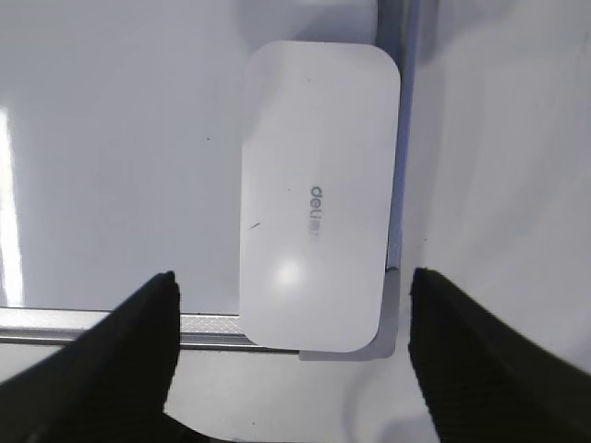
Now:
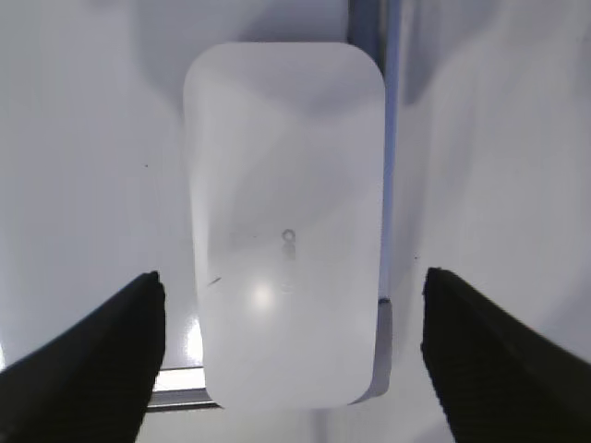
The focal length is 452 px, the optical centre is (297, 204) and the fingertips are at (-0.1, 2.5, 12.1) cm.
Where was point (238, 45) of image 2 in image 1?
[289, 43]
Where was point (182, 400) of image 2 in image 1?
[227, 342]
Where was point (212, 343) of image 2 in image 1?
[250, 279]
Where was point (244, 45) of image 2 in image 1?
[293, 44]
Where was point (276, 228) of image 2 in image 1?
[306, 183]
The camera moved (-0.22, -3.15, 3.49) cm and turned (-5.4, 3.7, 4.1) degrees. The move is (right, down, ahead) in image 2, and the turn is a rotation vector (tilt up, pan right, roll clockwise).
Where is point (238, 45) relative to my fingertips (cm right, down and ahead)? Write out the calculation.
Match in image 1: (289, 43)
Lens distortion: small
Corrected for the turn = (289, 43) rotated by (5.4, -3.7, -4.1) degrees = (245, -5)
Disparity in y = -5 - 45 = -50 px
Pixels from centre = -5 - 204 = -209 px
Depth = (focal length × move down - pixels from centre × move ahead) / disparity = (452 × (-3.15) - (-209) × 3.49) / (-50) = (-1423.8 - (-729.41)) / (-50) = -694.39 / (-50) = 13.9 cm
Right of the camera = (x - centre x) × depth / focal length = (238 - 297) × 13.9 / 452 = -1.8 cm
Down from the camera = (y - centre y) × depth / focal length = (45 - 204) × 13.9 / 452 = -4.9 cm
From the fingertips = (right, down, depth) - fingertips = (-1.8, -4.9, 13.9) - (-0.1, 2.5, 12.1) = (-1.7, -7.4, 1.8) cm
Between the fingers? no
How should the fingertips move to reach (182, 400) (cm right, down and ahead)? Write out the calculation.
Match in image 1: (227, 342)
Lens distortion: small
Corrected for the turn = (227, 342) rotated by (5.4, -3.7, -4.1) degrees = (207, 303)
Disparity in y = 303 - 400 = -97 px
Pixels from centre = 303 - 204 = 99 px
Depth = (focal length × move down - pixels from centre × move ahead) / disparity = (452 × (-3.15) - 99 × 3.49) / (-97) = (-1423.8 - 345.51) / (-97) = -1769.31 / (-97) = 18.2 cm
Right of the camera = (x - centre x) × depth / focal length = (182 - 297) × 18.2 / 452 = -4.6 cm
Down from the camera = (y - centre y) × depth / focal length = (400 - 204) × 18.2 / 452 = 7.9 cm
From the fingertips = (right, down, depth) - fingertips = (-4.6, 7.9, 18.2) - (-0.1, 2.5, 12.1) = (-4.5, 5.4, 6.1) cm
Between the fingers? no
